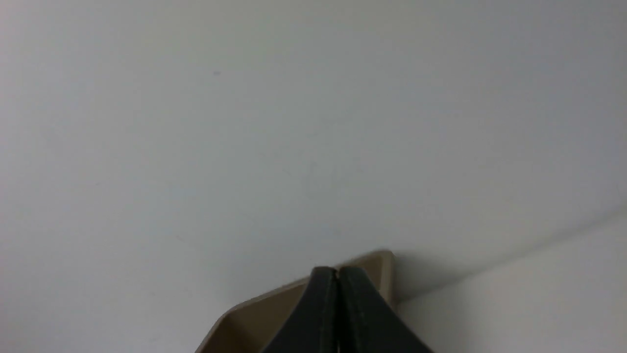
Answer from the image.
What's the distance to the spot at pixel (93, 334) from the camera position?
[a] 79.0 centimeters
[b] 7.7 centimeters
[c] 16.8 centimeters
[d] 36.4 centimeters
a
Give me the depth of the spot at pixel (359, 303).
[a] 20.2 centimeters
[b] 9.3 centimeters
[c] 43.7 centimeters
b
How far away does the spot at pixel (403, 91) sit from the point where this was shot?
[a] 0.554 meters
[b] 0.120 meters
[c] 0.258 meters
a
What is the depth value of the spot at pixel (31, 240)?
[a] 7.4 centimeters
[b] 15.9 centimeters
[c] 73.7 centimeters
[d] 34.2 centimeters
c
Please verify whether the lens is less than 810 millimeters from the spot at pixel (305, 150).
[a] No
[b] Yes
b
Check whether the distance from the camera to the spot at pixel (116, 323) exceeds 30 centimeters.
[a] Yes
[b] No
a
